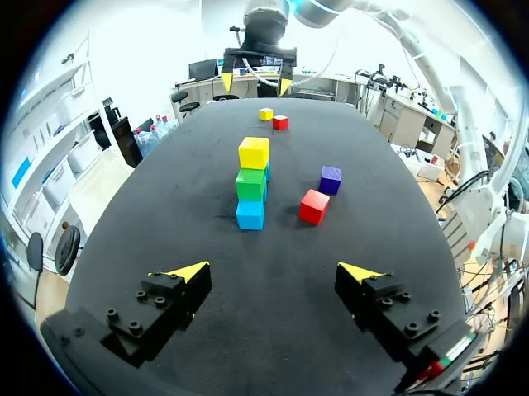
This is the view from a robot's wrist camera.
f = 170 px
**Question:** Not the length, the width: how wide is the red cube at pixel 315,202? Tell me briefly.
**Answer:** I'd put it at 3.5 centimeters.

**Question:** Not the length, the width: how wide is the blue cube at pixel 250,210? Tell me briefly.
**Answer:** I'd put it at 3.3 centimeters.

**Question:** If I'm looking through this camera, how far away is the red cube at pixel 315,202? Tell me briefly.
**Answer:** It's 21.4 centimeters away.

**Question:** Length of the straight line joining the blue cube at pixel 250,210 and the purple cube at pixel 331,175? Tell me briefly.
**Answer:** I'd say 13.4 centimeters.

